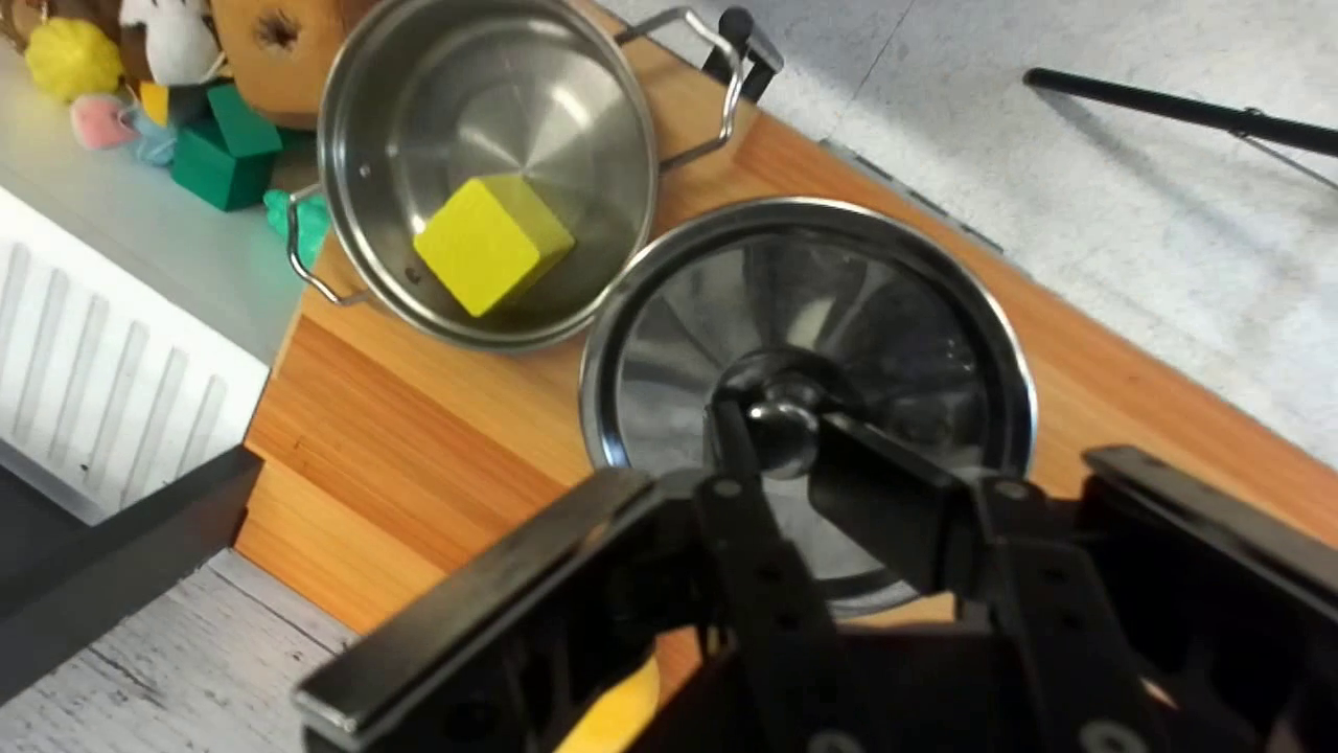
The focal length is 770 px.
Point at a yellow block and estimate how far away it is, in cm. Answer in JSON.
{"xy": [494, 238], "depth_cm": 21.8}
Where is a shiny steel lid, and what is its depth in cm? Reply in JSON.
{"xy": [791, 286], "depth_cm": 17.3}
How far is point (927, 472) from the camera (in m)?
0.13
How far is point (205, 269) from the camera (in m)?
0.32
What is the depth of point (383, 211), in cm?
23.9
